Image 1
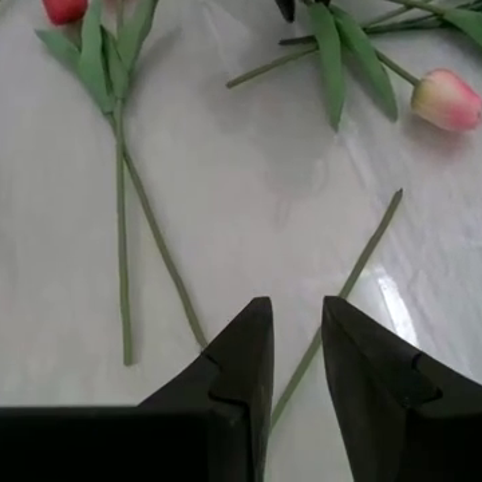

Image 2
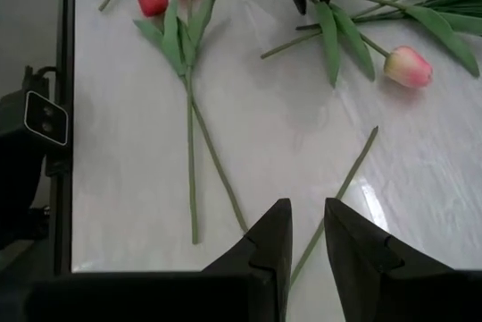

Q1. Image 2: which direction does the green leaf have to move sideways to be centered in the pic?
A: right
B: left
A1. B: left

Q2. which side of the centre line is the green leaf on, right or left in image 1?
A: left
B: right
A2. B: right

